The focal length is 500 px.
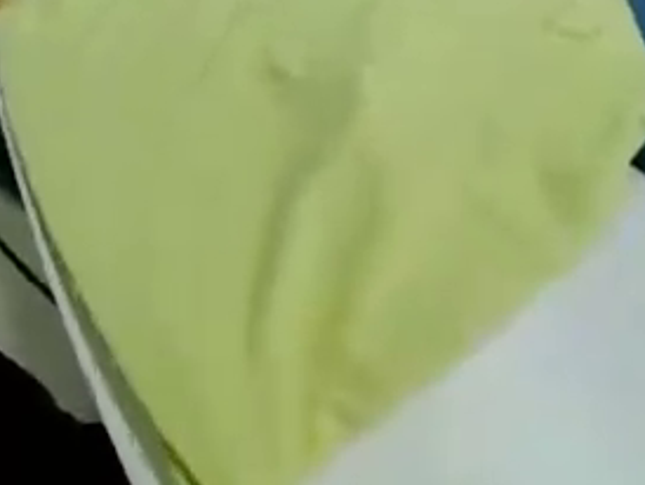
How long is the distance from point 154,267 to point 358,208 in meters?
0.08

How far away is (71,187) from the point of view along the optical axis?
19.2cm

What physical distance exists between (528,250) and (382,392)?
0.07m

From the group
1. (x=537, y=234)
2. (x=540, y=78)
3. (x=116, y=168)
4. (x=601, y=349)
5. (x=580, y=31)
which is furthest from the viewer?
(x=580, y=31)

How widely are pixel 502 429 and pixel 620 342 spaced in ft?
0.19

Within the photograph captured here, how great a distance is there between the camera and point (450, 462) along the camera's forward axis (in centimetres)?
13.5

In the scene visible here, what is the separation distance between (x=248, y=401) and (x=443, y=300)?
2.76 inches

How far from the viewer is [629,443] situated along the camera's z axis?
13.6 centimetres

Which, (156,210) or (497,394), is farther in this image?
(156,210)

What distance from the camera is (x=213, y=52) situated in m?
0.23

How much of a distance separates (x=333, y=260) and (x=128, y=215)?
81 mm

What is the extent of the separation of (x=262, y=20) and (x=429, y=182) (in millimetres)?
133

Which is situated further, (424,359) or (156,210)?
(156,210)

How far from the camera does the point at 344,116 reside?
204 mm

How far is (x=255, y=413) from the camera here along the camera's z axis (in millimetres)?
142

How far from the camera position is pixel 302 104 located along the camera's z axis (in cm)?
20.9

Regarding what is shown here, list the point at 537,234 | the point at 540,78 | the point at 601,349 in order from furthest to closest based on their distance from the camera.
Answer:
1. the point at 540,78
2. the point at 537,234
3. the point at 601,349

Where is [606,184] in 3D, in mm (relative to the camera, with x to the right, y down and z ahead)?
(119, -25, 183)

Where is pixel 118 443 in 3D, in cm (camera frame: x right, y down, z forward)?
(-6.2, 6.3, 13.7)

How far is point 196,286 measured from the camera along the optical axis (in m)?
0.17

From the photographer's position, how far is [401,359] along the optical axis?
14.9 cm

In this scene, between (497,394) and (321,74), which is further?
(321,74)

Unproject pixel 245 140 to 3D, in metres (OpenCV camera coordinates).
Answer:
(-0.030, -0.042, 0.199)
